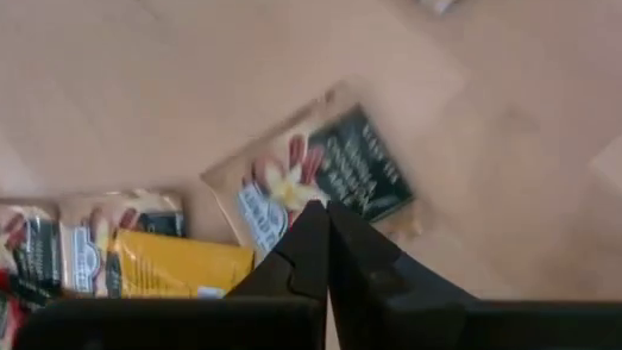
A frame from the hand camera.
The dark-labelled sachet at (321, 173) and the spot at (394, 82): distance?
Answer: ~4.6 centimetres
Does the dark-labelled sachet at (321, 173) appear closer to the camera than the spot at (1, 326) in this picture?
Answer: yes
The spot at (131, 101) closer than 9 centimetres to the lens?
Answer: no
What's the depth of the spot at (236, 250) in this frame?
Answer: ~16.3 centimetres
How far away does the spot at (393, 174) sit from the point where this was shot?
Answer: ~15.0 centimetres
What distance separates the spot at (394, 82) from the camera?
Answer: ~15.5 centimetres
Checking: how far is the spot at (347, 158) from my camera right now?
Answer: ~15.5 centimetres
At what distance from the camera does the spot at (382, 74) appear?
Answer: ~15.6 centimetres
